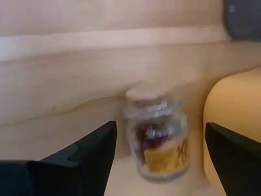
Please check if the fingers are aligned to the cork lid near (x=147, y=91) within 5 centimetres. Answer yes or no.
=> Yes
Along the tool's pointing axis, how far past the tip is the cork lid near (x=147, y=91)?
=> 1.0 centimetres
